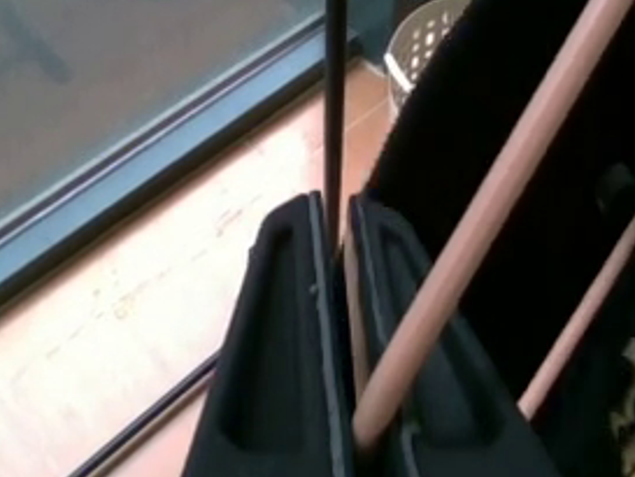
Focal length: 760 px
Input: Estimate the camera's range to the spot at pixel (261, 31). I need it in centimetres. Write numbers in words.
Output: One hundred fifty-eight centimetres.
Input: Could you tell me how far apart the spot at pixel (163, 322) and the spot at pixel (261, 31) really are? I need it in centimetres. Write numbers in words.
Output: Sixty-six centimetres.
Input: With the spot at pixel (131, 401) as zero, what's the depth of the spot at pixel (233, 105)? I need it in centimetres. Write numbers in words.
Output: Thirty-two centimetres.
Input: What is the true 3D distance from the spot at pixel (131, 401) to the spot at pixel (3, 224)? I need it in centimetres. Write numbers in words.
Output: Forty-two centimetres.
